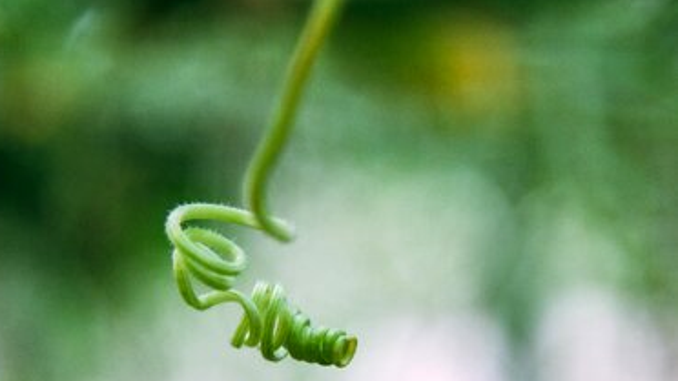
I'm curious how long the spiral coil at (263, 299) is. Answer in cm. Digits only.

2.6

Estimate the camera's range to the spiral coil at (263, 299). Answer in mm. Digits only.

244

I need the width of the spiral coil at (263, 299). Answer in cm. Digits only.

1.3

